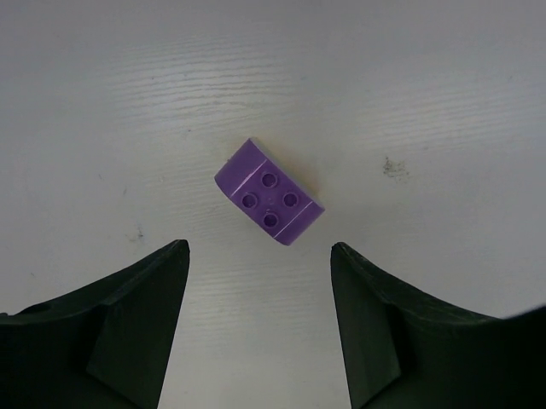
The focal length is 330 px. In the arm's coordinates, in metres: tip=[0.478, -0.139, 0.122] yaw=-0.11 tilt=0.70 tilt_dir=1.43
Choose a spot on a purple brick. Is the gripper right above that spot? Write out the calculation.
Purple brick: pixel (251, 179)
Where the gripper would land: (258, 227)
Error right in the image ≈ -0.004 m
Error up in the image ≈ 0.027 m
Image right, in the arm's axes = (cos(yaw), sin(yaw)) = (cos(-0.11), sin(-0.11)) = (0.994, -0.110)
Image up, in the arm's axes = (-sin(yaw), cos(yaw)) = (0.110, 0.994)
Move = error right × image right + error up × image up = -0.004 × (0.994, -0.110) + 0.027 × (0.110, 0.994) = (-0.001, 0.027) m
Target = tip + move = (0.478, -0.139) + (-0.001, 0.027) = (0.477, -0.112) m
Distance to move = √((-0.001)² + 0.027²) = 0.027 m
Lined up (within 0.02 m)? 0.027 ≥ 0.02, so no
